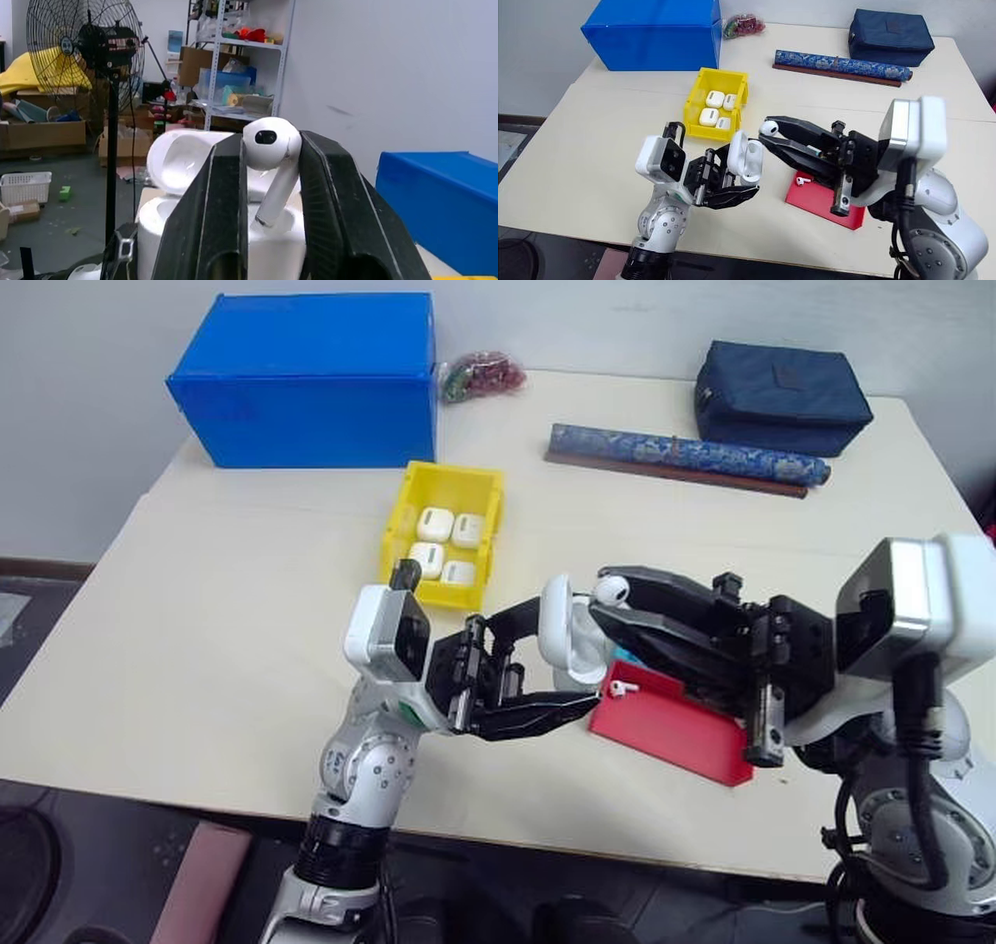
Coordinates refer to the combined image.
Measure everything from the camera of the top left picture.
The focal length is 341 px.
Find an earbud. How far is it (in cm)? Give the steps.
Position in the image: (271, 151)
Edges: (269, 117), (281, 211)
Size in pixels = √((281 − 269)² + (211 − 117)²) = 95 px
Physical size ≈ 2.8 cm
Depth = focal length × physical size / size in pixels = 341 × 2.8 / 95 = 10.1 cm
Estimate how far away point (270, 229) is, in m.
0.106
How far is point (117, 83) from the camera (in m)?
1.103
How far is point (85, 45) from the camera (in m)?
1.027
